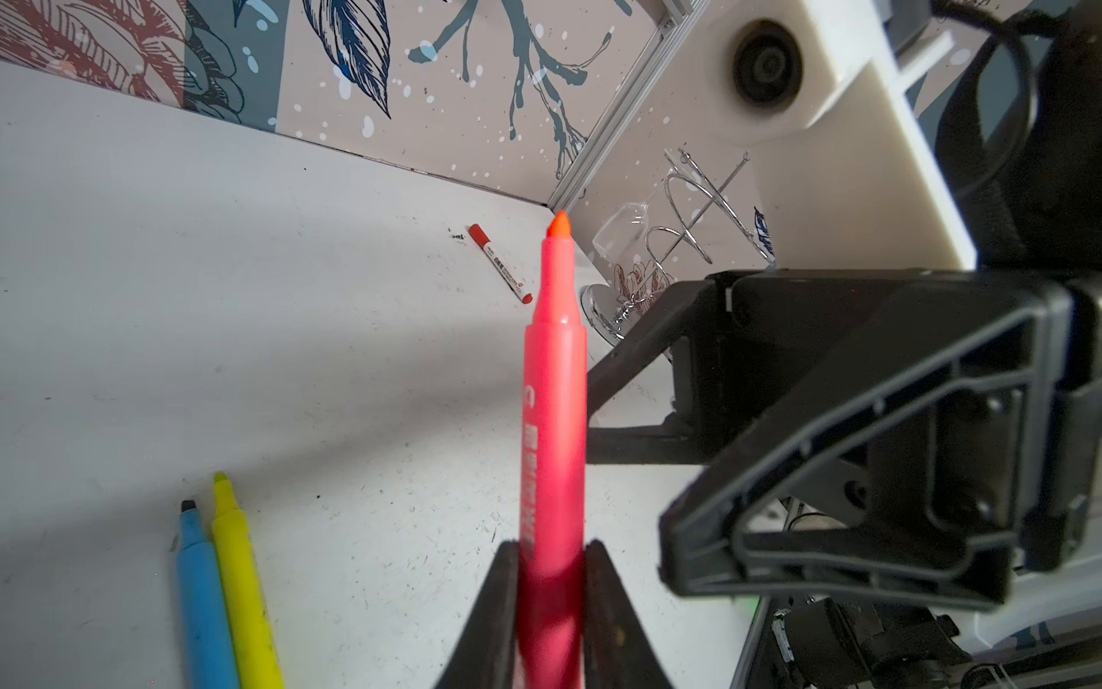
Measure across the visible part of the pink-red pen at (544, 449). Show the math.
Real span: about 1.5 cm
Edges: (521, 449), (585, 451)
Apparent span = sqrt((585 - 521)^2 + (451 - 449)^2) = 64 px
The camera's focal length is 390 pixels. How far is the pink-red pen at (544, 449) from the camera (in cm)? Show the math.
Distance = focal length * real span / apparent span = 390 * 1.5 / 64 = 9.1 cm
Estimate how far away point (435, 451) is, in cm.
32.2
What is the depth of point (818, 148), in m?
0.107
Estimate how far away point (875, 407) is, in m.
0.073
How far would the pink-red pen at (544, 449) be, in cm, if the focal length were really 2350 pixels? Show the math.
Distance = focal length * real span / apparent span = 2350 * 1.5 / 64 = 55.1 cm
